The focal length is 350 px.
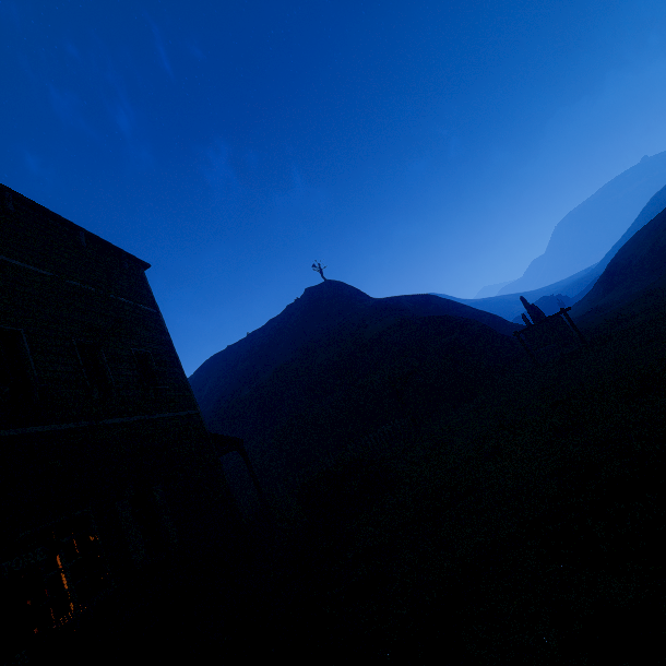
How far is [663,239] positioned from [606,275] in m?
6.98

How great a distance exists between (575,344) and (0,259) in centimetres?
2466

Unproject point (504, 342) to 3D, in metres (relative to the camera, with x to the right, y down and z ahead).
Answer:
(12.25, 0.66, 24.82)

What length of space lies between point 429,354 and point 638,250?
3784 cm

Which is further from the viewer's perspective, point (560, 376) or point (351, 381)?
point (351, 381)

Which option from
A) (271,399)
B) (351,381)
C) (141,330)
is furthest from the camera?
(271,399)

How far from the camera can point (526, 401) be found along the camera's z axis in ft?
41.3

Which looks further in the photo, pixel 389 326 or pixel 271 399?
pixel 271 399

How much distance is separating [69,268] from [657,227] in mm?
57449

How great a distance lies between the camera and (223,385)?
46.0 m

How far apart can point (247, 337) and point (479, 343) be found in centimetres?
4051

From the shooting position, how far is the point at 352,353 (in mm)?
27476

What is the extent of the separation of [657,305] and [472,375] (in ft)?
34.0

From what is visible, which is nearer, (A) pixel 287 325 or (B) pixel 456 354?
(B) pixel 456 354

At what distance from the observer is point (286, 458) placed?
21184 millimetres

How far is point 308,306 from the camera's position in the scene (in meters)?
50.6

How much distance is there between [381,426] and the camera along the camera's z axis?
19.5 meters

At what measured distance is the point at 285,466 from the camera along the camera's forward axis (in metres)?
20.7

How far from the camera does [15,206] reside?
879 cm

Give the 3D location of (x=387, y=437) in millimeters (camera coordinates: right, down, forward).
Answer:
(2879, 5552, 18645)

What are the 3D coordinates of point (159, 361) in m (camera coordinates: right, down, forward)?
(-5.64, 0.94, 11.43)

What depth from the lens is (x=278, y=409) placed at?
1149 inches

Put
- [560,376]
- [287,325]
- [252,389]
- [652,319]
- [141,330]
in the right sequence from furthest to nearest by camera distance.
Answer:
[287,325] > [252,389] > [652,319] > [560,376] > [141,330]
